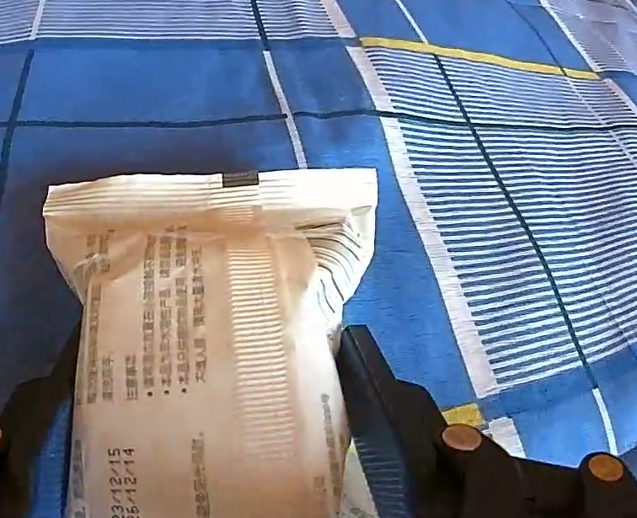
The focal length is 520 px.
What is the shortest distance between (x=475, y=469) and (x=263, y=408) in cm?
3.7

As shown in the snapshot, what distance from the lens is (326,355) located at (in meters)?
0.095

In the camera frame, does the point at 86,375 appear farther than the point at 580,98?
No

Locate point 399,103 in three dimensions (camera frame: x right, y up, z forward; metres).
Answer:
(0.034, 0.061, 0.199)

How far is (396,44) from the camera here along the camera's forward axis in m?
0.224

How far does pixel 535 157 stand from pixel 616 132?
76 mm

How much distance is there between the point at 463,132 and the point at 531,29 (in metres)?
0.139

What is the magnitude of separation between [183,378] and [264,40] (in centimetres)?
15.9

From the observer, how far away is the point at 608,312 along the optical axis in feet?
0.544

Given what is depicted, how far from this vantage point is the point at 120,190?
0.372 feet

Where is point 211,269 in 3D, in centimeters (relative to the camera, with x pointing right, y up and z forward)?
(-2.1, -0.2, 10.0)

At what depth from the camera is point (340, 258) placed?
117mm

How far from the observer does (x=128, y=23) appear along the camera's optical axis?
188mm

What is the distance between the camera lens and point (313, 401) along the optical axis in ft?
0.294

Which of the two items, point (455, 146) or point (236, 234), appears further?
point (455, 146)

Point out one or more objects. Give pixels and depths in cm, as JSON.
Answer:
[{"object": "white sealed packet", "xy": [216, 367], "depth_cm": 8.9}, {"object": "blue plaid bedspread", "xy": [147, 83], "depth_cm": 17.1}]

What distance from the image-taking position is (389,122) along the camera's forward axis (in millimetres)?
191

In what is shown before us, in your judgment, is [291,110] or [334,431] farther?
[291,110]
